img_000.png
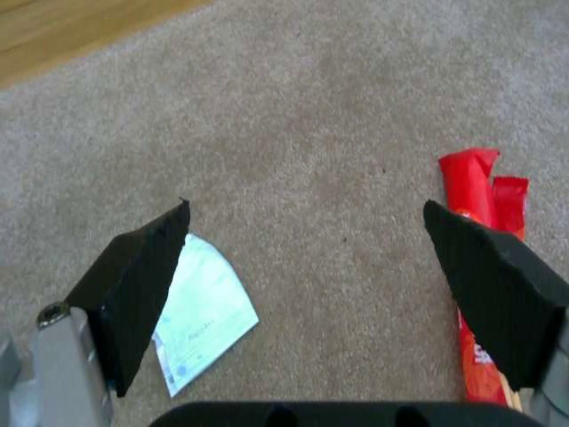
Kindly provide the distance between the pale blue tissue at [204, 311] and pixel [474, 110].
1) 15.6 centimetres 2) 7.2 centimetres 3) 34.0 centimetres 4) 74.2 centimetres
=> 3
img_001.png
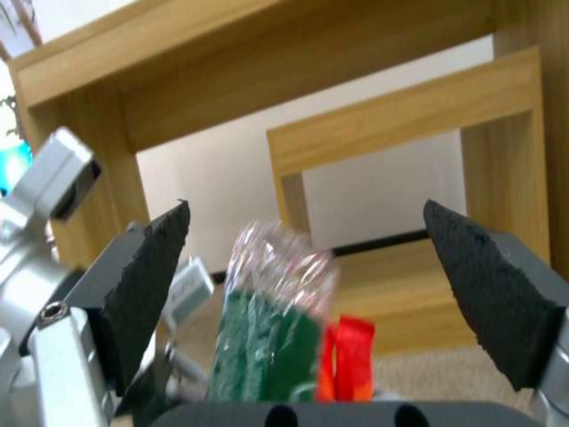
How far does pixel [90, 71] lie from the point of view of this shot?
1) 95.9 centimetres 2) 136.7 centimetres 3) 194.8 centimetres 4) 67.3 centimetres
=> 4
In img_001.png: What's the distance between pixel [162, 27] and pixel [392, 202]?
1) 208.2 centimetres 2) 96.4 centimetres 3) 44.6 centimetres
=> 2
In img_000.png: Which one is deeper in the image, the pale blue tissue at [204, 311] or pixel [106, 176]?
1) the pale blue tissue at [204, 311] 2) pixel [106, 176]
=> 2
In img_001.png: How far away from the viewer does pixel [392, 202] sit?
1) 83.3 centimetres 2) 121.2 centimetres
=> 2
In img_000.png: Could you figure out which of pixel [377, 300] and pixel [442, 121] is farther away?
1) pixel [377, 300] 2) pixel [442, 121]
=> 2
